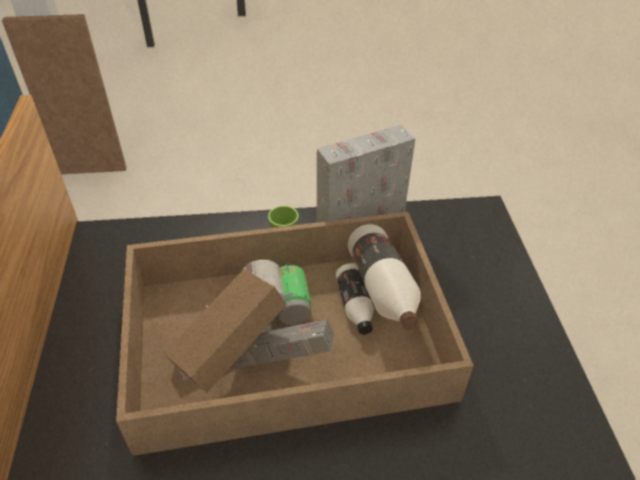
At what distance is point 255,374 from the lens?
115.8cm

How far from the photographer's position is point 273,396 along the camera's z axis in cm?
99.3

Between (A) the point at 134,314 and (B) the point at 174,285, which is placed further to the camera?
(B) the point at 174,285

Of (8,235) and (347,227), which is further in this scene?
(347,227)

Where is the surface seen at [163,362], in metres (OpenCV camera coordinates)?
(-0.306, 0.239, 1.175)

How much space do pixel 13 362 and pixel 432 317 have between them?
2.562 ft

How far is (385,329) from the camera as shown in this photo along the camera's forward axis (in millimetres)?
1236

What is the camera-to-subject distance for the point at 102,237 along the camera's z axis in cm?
142.2

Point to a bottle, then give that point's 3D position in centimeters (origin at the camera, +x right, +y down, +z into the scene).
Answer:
(355, 297), at (7.2, 11.7, 122.2)

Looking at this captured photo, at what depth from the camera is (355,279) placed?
1.255 meters

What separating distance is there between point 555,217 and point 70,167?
2367mm

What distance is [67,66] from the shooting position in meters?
2.614

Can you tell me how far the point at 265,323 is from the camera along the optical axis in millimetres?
1075

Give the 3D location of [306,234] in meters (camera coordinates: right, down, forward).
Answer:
(-0.029, -0.012, 1.291)

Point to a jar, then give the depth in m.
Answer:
[294, 296], 1.203 m

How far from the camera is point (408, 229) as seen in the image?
4.224 feet

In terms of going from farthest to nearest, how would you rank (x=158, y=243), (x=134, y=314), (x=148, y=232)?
(x=148, y=232)
(x=158, y=243)
(x=134, y=314)

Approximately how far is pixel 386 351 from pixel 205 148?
223.3 centimetres

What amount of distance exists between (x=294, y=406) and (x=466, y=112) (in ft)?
9.088
